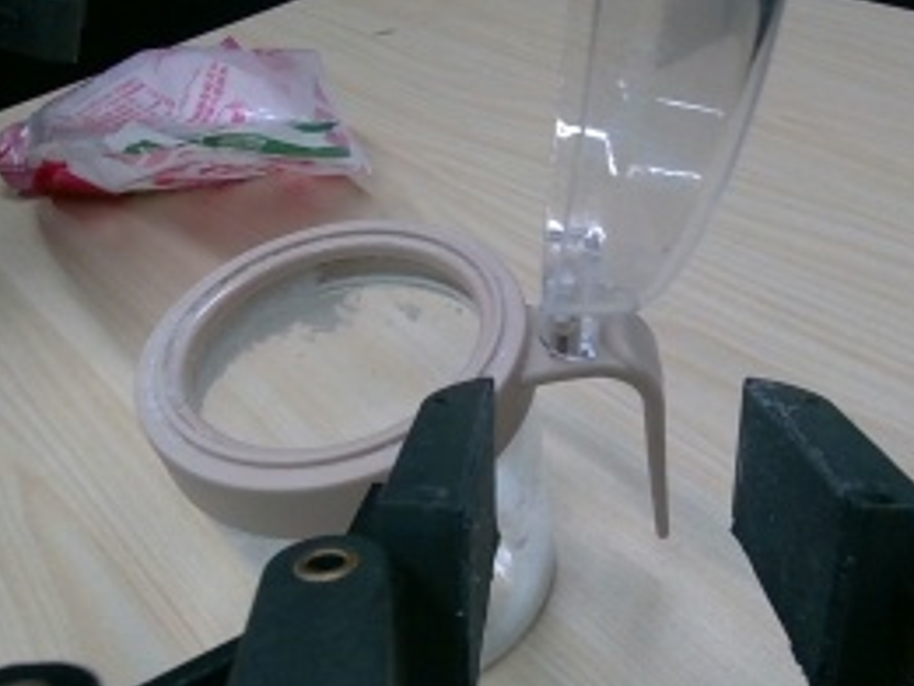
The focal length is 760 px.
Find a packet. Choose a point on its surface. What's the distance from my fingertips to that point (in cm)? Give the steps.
Where the fingertips would meet: at (612, 450), depth ~ 11.2 cm
Packet: at (201, 117), depth ~ 33.9 cm
Forward = object depth - fingertip depth = 33.9 - 11.2 = 22.7 cm
Right of the fingertips ~ -16.5 cm
Down from the fingertips ~ -13.3 cm
Straight-line distance = sqrt(forward**2 + right**2 + down**2) = sqrt(22.7**2 + (-16.5)**2 + (-13.3)**2) = 31.1 cm
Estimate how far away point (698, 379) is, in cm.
26.6
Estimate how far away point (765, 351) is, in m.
0.272
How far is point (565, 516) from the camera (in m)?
0.230
